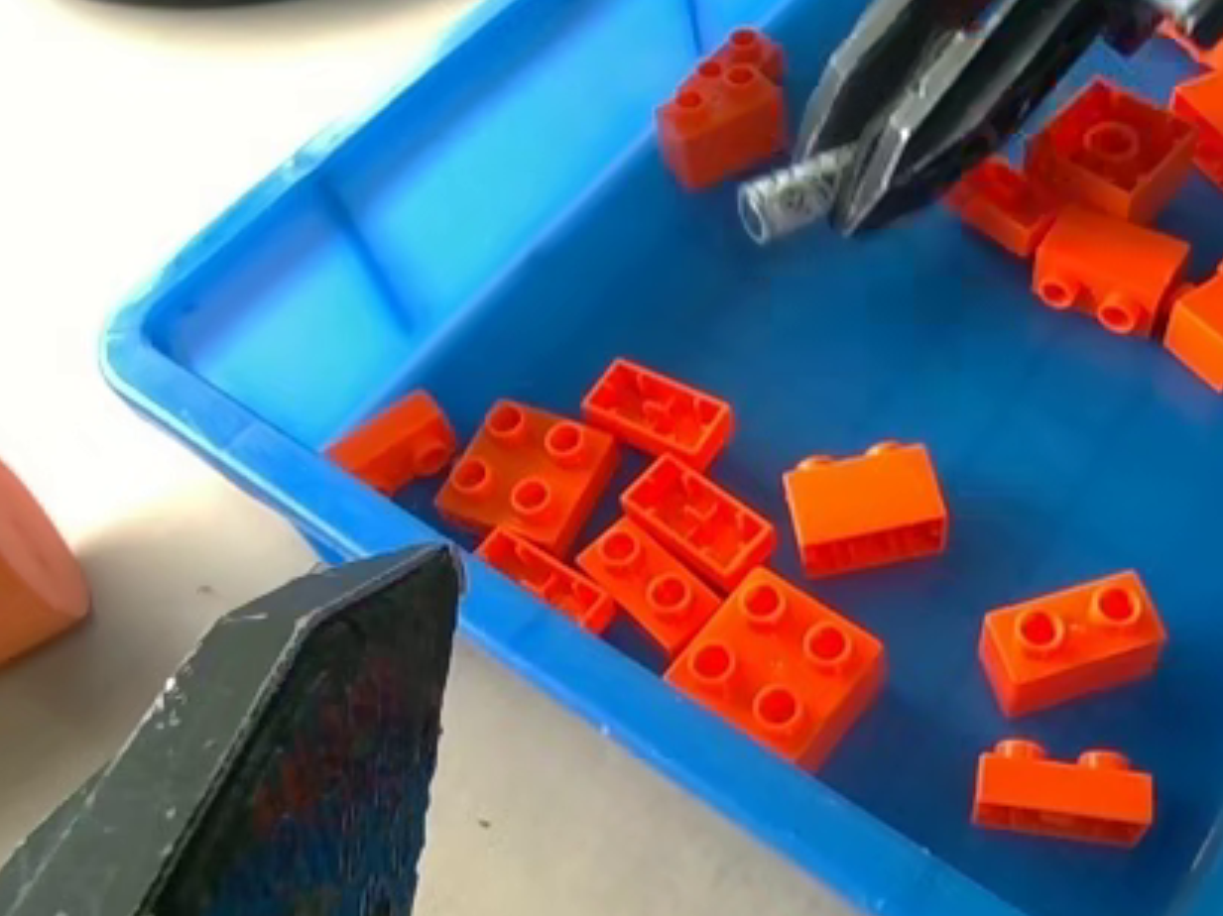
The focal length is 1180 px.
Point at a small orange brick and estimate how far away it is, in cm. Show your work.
Location: (1063, 646)
Opposite edges: (985, 670), (1155, 616)
Size in pixels = √((1155 - 985)² + (670 - 616)²) = 178 px
Actual size ≈ 3.2 cm
Distance from the camera = focal length × actual size / size in pixels = 1180 × 3.2 / 178 = 21.2 cm
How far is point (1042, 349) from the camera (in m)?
0.261
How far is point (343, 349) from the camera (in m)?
0.262
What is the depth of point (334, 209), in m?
0.239
